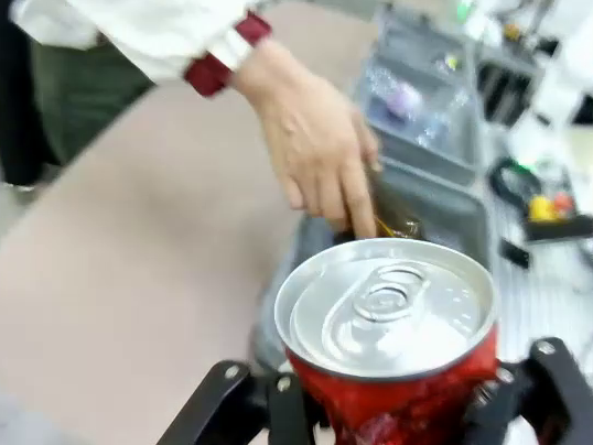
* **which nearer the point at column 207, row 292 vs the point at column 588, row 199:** point at column 207, row 292
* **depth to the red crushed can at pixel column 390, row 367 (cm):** 9.3
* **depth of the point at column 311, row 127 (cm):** 32.9
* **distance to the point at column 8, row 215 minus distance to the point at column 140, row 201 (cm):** 87.8
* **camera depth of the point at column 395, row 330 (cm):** 10.3
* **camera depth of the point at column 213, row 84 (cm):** 33.8
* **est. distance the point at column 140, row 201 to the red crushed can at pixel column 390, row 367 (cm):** 44.9
